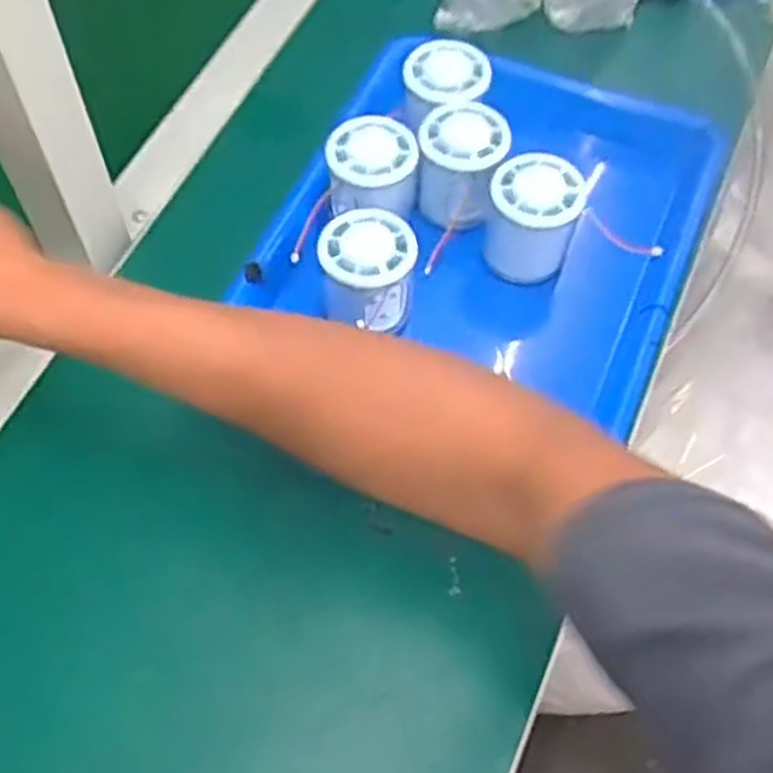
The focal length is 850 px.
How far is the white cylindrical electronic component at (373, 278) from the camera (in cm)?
51.7
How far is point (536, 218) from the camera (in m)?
0.513
